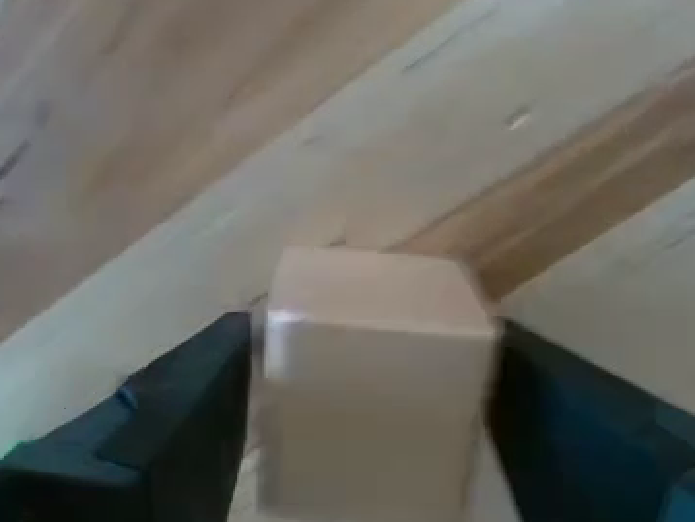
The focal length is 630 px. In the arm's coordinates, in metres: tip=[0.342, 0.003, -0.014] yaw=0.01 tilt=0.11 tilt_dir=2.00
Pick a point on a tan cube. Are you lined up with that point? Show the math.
Tan cube: pixel (377, 385)
Where the gripper would land: (377, 346)
Gap right in the image ≈ -0.001 m
Gap up in the image ≈ 0.005 m (measured parallel to the ground, though from here the point appears below the landing spot)
Image right, in the arm's axes = (cos(yaw), sin(yaw)) = (cos(0.01), sin(0.01)) = (1.000, 0.010)
Image up, in the arm's axes = (-sin(yaw), cos(yaw)) = (-0.010, 1.000)
Move = gap right × image right + gap up × image up = -0.001 × (1.000, 0.010) + 0.005 × (-0.010, 1.000) = (-0.001, 0.005) m
Target = tip + move = (0.342, 0.003) + (-0.001, 0.005) = (0.341, 0.008) m
Distance to move = √((-0.001)² + 0.005²) = 0.005 m
Lined up (within 0.02 m)? 0.005 < 0.02, so yes
